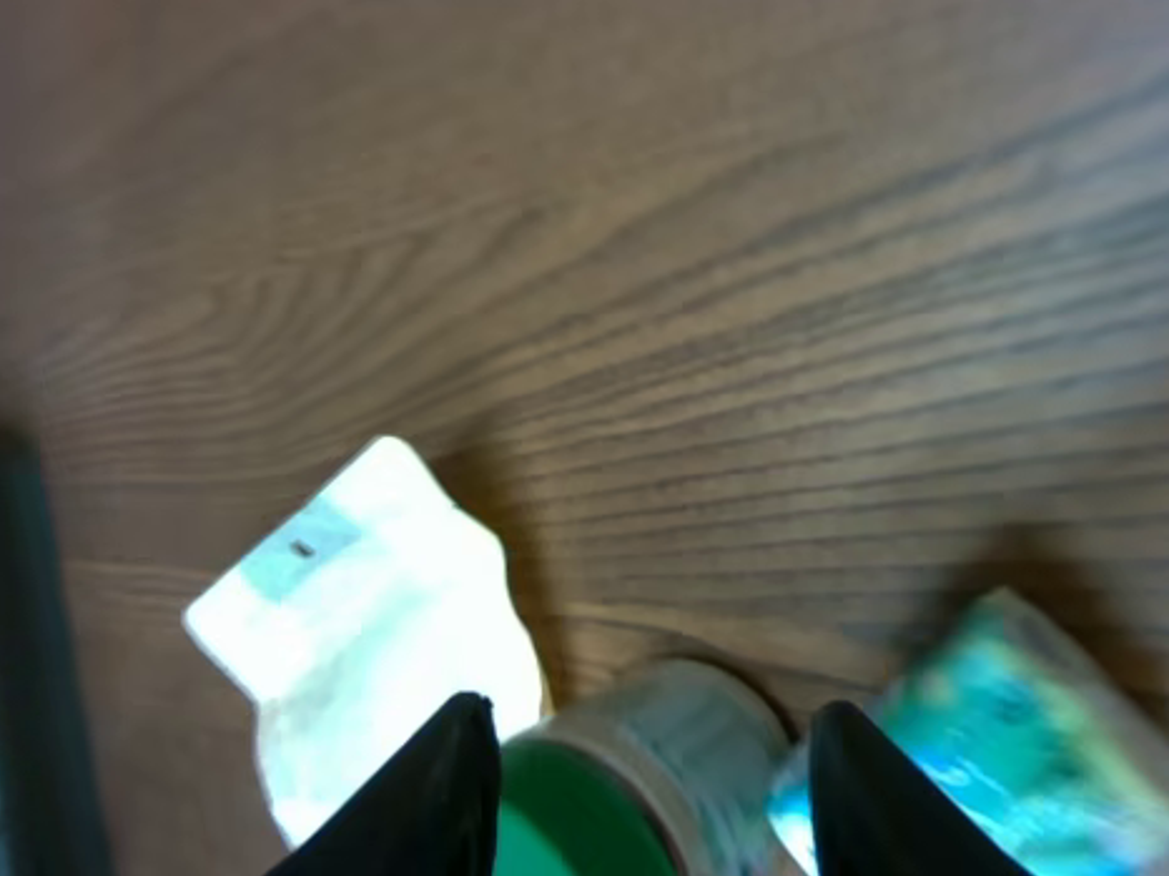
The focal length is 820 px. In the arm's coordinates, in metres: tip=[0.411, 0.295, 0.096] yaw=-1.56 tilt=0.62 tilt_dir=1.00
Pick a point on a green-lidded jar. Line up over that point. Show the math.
Green-lidded jar: at (578, 837)
Going straight down, the gripper lands at: (922, 551)
Gap right in the image ≈ -0.041 m
Gap up in the image ≈ -0.044 m
Image right, in the arm's axes = (cos(yaw), sin(yaw)) = (cos(-1.56), sin(-1.56)) = (0.011, -1.000)
Image up, in the arm's axes = (-sin(yaw), cos(yaw)) = (1.000, 0.011)
Move = gap right * image right + gap up * image up = -0.041 * (0.011, -1.000) + (-0.044) * (1.000, 0.011) = (-0.044, 0.041) m
Goal = tip + move = (0.411, 0.295) + (-0.044, 0.041) = (0.367, 0.336) m
Distance to move = sqrt((-0.044)^2 + 0.041^2) = 0.060 m
Lined up before the move (within 0.02 m)? 0.060 >= 0.02, so no
